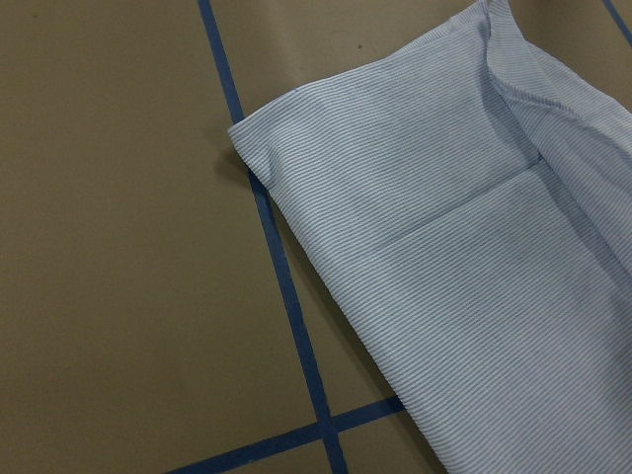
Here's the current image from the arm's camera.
At what distance from the camera does the surface at (66, 223) appear? Tell me briefly.
I'd estimate 30.5 cm.
What is the depth value of the surface at (286, 79)? Tell me briefly.
Estimated at 37.5 cm.
From the camera's point of view, is the surface at (257, 88) or the surface at (228, 379) farther away? Tell me briefly.
The surface at (257, 88) is further.
Say how far the surface at (276, 177) is from the surface at (66, 223). Tell me briefly.
About 14.4 cm apart.
Compute the depth of the surface at (65, 248) in camera coordinates. Tell me briefly.
Around 29.9 cm.
The surface at (138, 296) — depth? Tell me briefly.
About 29.5 cm.
What's the distance to the surface at (276, 177) from the camera position? Tell me briefly.
Maybe 33.3 cm.
